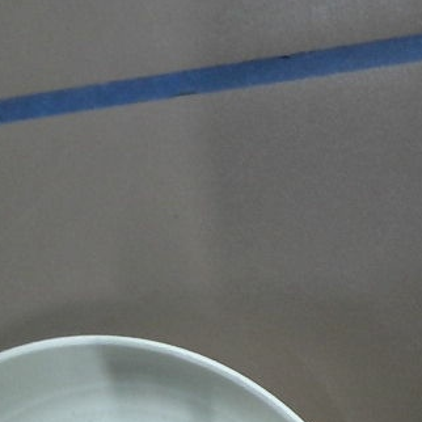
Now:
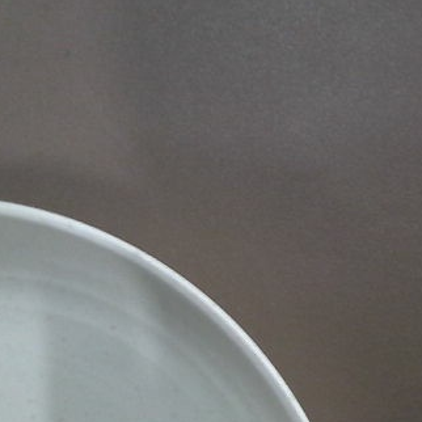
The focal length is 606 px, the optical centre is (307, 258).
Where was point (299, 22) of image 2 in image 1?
[350, 192]
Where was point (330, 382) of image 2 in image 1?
out of view
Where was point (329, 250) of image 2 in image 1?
[376, 364]
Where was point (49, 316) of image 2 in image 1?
[163, 416]
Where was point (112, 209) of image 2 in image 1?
[209, 332]
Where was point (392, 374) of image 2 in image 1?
out of view
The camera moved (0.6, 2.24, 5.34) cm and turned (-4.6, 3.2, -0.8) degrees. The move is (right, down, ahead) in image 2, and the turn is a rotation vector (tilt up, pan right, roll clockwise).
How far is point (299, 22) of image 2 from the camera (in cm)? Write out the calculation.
In image 1: (350, 192)
Lens distortion: small
With the camera's turn undone = (350, 192) rotated by (4.6, -3.2, 0.8) degrees = (318, 143)
Parallax in y = 143 - 22 = 121 px
Pixels from centre = 143 - 258 = -115 px
Depth = (focal length * move down - pixels from centre * move ahead) / parallax = (606 * 2.24 - (-115) * 5.34) / 121 = (1357.44 - (-614.1)) / 121 = 1971.54 / 121 = 16.3 cm
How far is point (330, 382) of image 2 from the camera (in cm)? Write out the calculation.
In image 1: out of view, so can't triangulate
Depth ≈ 16.7 cm
